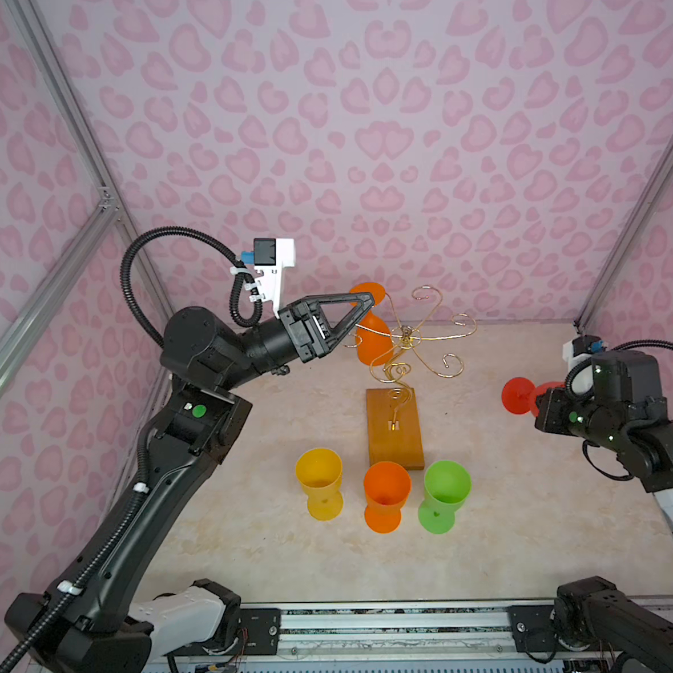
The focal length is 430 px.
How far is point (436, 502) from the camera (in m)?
0.74
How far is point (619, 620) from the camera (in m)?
0.58
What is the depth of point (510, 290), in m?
1.18
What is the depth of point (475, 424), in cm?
102.5
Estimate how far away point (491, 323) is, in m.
1.23
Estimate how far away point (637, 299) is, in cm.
104.1
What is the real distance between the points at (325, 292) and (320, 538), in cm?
63.4
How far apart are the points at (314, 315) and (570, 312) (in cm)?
103.6
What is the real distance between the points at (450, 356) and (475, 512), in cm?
37.8
